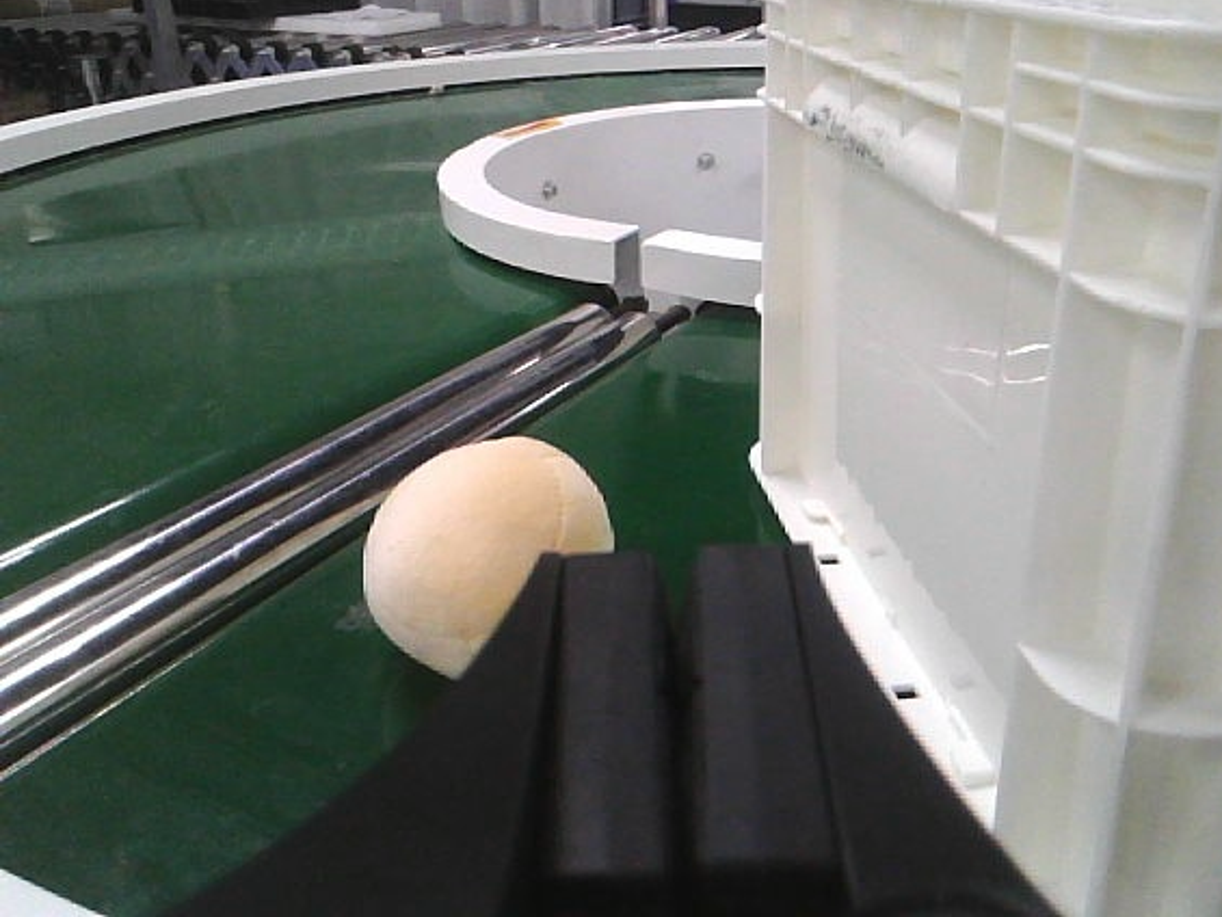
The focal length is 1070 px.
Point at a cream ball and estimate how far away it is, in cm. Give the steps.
Pixel: (489, 548)
Endpoints: (375, 623), (574, 460)
Apparent size = sqrt((574 - 375)^2 + (623 - 460)^2) = 257 px
Real size: about 8.2 cm
Distance from the camera = focal length * real size / apparent size = 1070 * 8.2 / 257 = 34.1 cm
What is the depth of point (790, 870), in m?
0.07
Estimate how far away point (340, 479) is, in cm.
49.9
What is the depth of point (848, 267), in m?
0.39
